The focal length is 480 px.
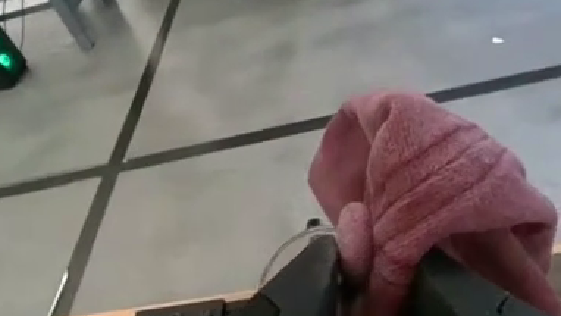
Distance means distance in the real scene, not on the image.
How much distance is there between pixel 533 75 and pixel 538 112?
0.203m

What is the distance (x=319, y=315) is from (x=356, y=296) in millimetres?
26

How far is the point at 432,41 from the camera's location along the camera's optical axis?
1985mm

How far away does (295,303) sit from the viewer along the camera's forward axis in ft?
0.234

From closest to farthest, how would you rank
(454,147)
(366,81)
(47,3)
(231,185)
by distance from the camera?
(454,147)
(231,185)
(366,81)
(47,3)

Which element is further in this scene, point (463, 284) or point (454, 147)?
point (454, 147)

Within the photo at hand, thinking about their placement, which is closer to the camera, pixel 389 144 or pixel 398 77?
pixel 389 144

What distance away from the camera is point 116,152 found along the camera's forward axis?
79.01 inches

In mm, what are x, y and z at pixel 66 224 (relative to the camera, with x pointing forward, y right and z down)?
(1755, -767, 240)

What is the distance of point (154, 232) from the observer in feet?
5.230

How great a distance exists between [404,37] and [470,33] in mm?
276

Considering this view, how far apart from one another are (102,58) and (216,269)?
1.788 metres

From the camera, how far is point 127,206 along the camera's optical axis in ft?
5.699

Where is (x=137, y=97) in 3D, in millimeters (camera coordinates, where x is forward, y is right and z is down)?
(2296, -668, -280)

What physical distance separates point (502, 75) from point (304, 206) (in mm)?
895

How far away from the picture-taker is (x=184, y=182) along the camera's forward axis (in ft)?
5.707

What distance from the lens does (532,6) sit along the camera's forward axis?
6.459 ft

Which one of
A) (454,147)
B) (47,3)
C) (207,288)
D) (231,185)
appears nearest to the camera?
(454,147)

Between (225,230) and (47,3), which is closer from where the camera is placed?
(225,230)

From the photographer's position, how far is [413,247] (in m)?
0.089

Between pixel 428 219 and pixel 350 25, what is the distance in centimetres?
228.1

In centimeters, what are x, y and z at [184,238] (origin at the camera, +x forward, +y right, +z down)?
(153.9, -30.5, 26.0)

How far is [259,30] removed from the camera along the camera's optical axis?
2.476 m
